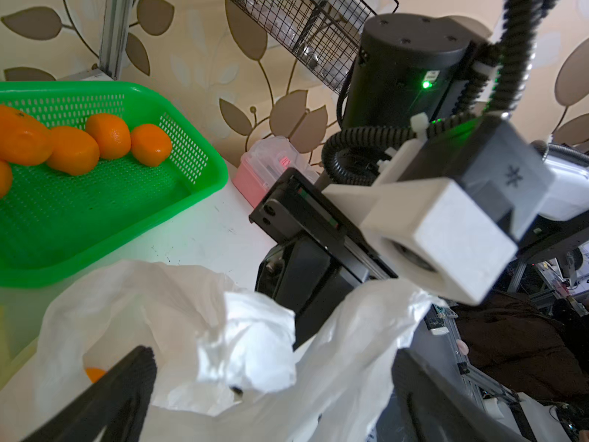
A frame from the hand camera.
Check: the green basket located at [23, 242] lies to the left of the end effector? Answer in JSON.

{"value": true}

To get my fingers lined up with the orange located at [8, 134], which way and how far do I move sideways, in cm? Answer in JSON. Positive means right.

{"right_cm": -33.4}

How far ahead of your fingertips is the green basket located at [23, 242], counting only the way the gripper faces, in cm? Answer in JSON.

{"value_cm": 21.6}

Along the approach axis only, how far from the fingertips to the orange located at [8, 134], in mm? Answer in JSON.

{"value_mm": 259}

